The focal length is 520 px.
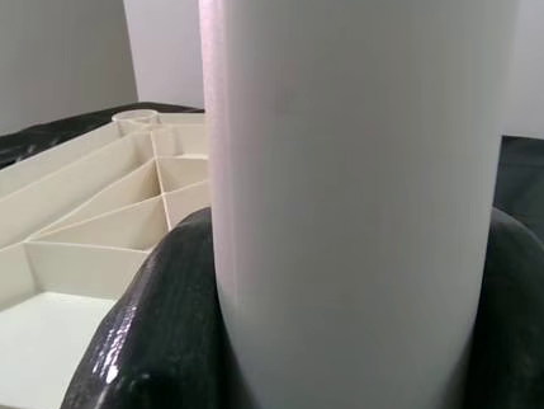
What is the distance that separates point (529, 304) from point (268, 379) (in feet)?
0.105

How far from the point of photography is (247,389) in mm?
66

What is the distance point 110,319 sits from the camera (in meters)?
0.064

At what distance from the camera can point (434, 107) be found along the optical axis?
0.053 m

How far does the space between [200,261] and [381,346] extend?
2.5 cm

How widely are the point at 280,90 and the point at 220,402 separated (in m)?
0.041

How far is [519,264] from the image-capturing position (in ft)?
0.210

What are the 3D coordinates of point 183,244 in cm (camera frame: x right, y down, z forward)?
(-1.2, 0.5, 7.1)

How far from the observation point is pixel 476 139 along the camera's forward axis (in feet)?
0.181

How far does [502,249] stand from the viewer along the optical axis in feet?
0.217

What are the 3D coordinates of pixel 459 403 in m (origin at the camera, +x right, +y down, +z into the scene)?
(0.025, 0.026, 0.068)

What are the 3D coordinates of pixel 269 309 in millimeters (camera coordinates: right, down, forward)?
(0, 12, 60)

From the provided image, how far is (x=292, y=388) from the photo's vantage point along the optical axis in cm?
6.2

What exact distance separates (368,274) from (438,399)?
21 mm

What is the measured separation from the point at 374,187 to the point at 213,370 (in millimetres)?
30

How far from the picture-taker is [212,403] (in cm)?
6.5

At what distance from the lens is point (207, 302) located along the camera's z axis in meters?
0.065
